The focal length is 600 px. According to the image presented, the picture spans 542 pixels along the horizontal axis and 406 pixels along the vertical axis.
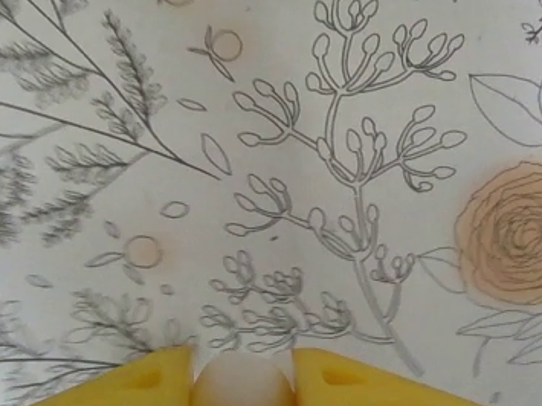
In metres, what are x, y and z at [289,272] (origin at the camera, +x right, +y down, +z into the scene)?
(0.004, 0.017, 0.154)

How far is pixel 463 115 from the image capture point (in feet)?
0.468

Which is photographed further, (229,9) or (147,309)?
(147,309)

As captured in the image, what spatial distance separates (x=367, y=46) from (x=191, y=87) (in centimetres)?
4.1

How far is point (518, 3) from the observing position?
0.442ft

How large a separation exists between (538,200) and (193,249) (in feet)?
0.283

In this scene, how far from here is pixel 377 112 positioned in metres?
0.141

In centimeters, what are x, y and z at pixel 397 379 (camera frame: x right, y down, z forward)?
(1.7, 2.3, 8.2)

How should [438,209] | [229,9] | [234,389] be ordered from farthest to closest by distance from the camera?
[438,209] > [229,9] > [234,389]

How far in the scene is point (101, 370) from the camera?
16.0cm

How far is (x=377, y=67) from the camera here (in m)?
0.137

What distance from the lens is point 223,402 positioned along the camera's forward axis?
0.089m

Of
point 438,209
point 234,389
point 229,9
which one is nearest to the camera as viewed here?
point 234,389

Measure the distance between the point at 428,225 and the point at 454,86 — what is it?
3.5 centimetres

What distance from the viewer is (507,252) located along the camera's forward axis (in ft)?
0.511

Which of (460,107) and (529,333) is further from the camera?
(529,333)

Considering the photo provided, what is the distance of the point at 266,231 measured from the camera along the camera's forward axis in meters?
0.149

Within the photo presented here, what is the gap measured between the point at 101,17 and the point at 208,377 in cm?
8.3

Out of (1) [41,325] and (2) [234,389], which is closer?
(2) [234,389]

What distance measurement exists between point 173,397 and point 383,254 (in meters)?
0.089

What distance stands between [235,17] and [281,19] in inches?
0.41

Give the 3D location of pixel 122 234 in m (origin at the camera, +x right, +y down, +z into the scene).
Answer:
(-0.037, 0.008, 0.147)

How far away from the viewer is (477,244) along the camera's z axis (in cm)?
15.5
